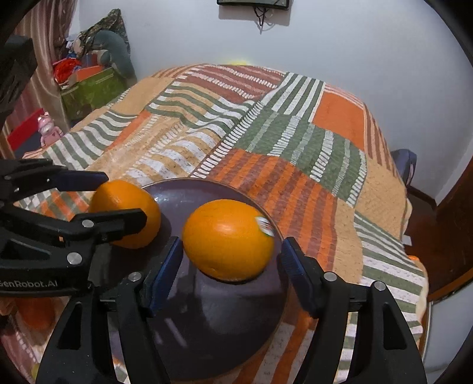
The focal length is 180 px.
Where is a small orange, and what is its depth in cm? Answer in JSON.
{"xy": [227, 236], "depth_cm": 10.4}
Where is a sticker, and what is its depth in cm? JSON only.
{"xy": [265, 226], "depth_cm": 11.5}
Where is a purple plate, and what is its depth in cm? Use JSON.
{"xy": [212, 325], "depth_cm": 10.9}
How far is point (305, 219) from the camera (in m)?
0.19
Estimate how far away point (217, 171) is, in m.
0.23
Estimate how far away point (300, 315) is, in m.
0.12
